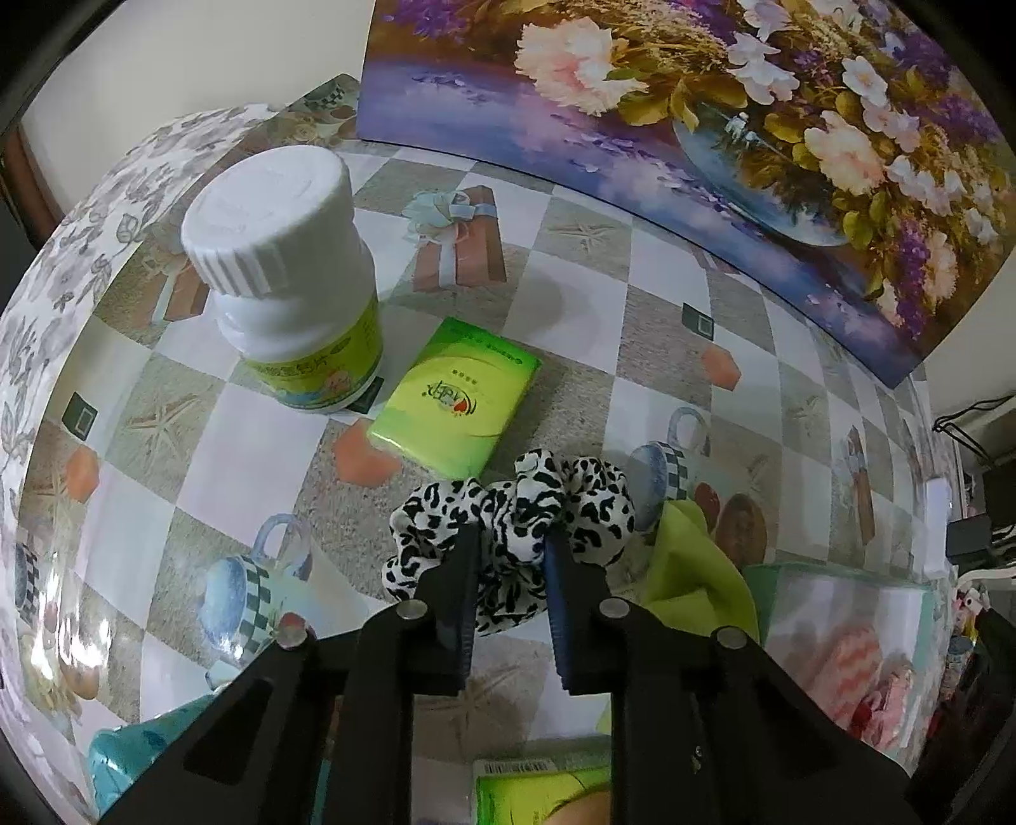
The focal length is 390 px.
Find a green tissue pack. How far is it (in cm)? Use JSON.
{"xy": [446, 416], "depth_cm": 14.7}
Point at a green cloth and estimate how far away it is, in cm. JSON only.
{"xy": [696, 591], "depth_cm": 13.5}
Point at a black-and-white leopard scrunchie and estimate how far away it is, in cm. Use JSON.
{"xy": [583, 494], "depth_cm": 13.1}
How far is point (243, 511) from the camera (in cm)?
14.0
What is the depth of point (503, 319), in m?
0.193
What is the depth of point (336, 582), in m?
0.140
